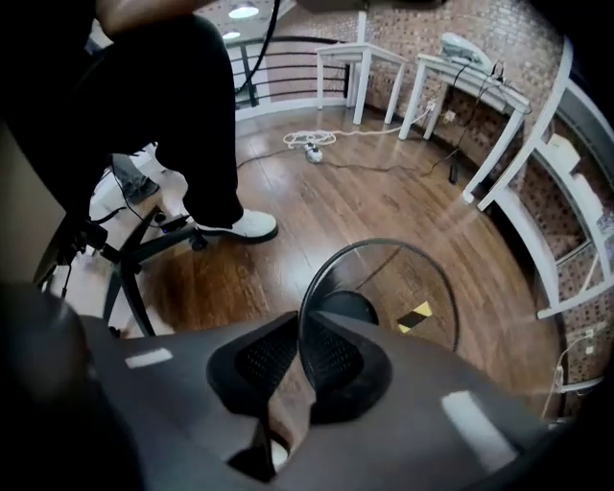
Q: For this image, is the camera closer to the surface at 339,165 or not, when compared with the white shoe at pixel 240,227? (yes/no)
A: No
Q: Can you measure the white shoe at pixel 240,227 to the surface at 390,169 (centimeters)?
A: Roughly 90.9 centimeters
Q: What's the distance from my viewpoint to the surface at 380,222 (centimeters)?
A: Roughly 58.5 centimeters
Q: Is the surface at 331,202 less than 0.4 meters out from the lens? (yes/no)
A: No
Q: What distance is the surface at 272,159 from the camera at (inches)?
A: Roughly 31.5 inches
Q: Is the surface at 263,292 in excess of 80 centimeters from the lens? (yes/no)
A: No
